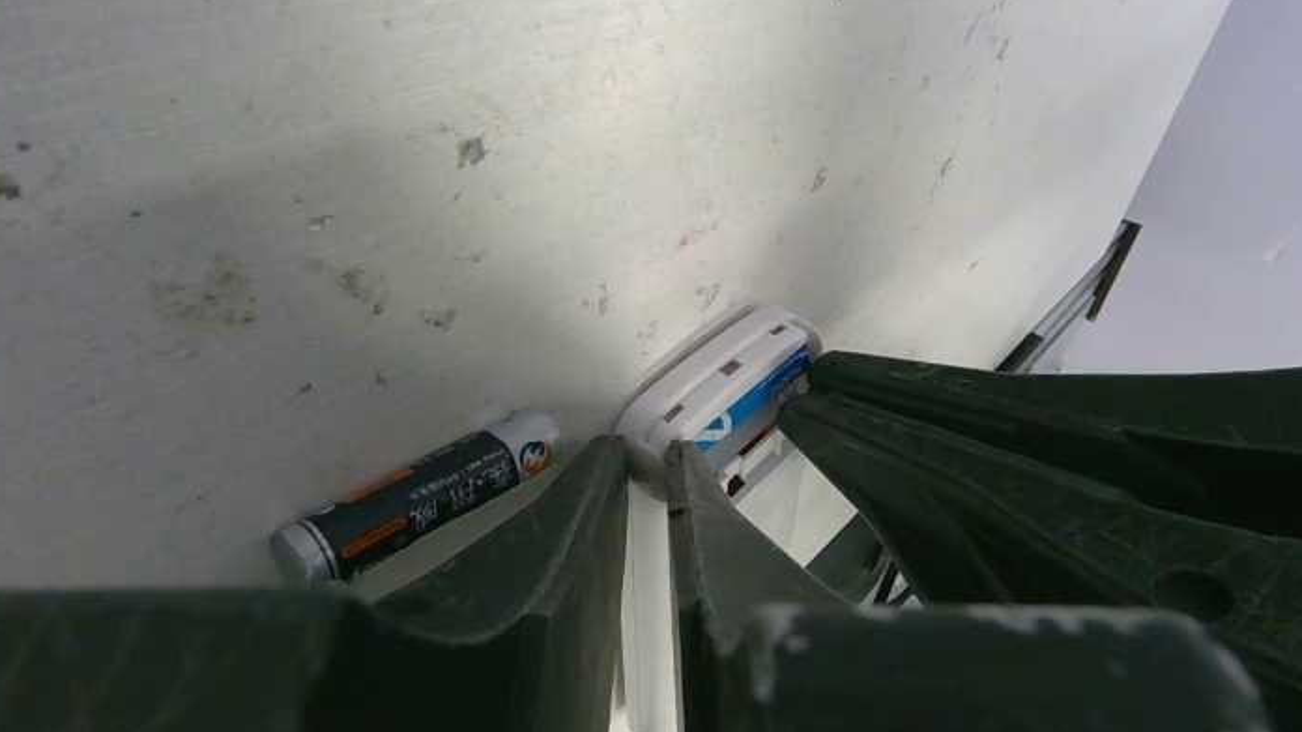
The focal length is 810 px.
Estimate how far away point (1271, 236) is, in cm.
59.3
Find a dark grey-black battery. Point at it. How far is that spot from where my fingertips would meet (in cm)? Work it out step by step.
Where the fingertips would meet: at (646, 452), depth: about 14.9 cm
Dark grey-black battery: at (421, 497), depth: about 11.0 cm
Forward = object depth - fingertip depth = 11.0 - 14.9 = -3.9 cm
Right of the fingertips: about -2.9 cm
Down from the fingertips: about 0.2 cm
Distance = sqrt(forward^2 + right^2 + down^2) = sqrt((-3.9)^2 + (-2.9)^2 + 0.2^2) = 4.9 cm
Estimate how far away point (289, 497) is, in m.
0.099
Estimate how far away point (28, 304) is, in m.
0.067
